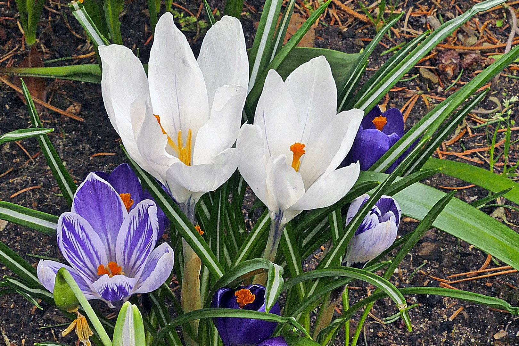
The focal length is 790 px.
3D distance between the green leaf located at (178, 219) and the purple petal located at (101, 210)	1 inch
